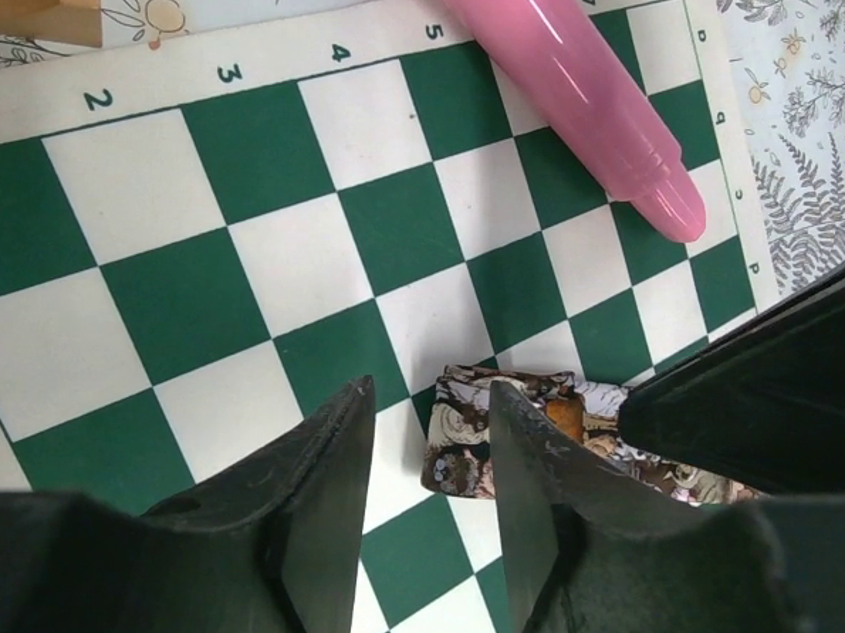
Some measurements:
<question>Which is the shorter reach from the fingertips, the pink marker at [514, 6] or the green-and-white chessboard at [200, 226]? Tell me briefly.</question>
<answer>My pick is the green-and-white chessboard.</answer>
<question>Determine whether the wooden block at [37, 4] is within 100 mm of the end-effector fingertips. (yes/no)</question>
<answer>no</answer>
